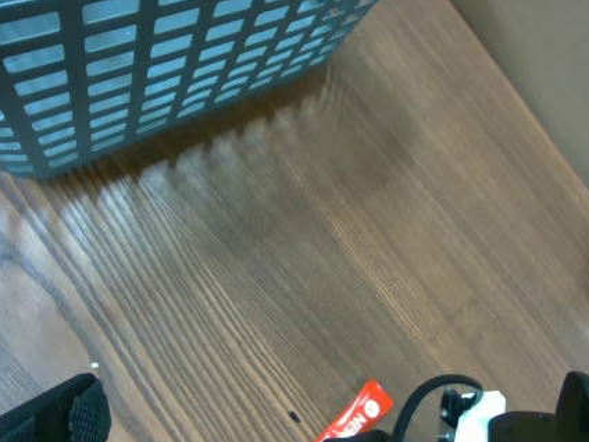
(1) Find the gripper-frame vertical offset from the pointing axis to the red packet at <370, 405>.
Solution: down by 0.250 m
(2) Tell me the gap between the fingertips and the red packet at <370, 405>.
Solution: 0.345 m
